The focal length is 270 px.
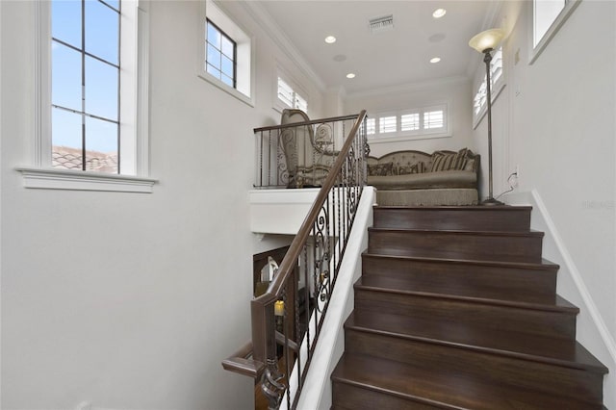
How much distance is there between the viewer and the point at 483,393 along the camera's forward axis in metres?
1.30

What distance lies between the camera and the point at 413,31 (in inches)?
147

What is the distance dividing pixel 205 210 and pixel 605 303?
2900 mm

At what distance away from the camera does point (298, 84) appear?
477 centimetres

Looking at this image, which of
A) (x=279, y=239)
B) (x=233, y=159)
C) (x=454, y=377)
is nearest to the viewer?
(x=454, y=377)

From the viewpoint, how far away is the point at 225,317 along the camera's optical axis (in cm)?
303

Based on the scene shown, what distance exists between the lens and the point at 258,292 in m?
3.75

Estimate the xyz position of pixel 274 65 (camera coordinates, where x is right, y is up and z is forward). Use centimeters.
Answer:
(-50, 209, 404)

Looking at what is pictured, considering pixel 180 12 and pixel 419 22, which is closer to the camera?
pixel 180 12

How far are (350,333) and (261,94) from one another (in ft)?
10.6

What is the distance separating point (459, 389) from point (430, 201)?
2.52 meters

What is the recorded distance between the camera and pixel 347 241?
2152mm

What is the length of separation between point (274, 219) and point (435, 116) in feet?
13.4

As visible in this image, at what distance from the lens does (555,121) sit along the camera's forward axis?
1785 mm

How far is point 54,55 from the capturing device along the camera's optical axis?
176 centimetres

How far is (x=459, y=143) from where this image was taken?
16.8ft

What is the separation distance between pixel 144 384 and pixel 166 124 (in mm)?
2162

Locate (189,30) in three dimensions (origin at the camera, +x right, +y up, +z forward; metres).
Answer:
(-1.15, 1.69, 2.59)

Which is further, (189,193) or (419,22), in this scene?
(419,22)

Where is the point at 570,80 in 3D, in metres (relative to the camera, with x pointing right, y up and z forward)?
(1.56, 0.74, 1.60)

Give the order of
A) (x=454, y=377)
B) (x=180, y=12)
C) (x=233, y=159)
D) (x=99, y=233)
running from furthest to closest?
(x=233, y=159)
(x=180, y=12)
(x=99, y=233)
(x=454, y=377)

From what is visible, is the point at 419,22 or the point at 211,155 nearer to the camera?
the point at 211,155

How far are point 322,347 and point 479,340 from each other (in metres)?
0.87
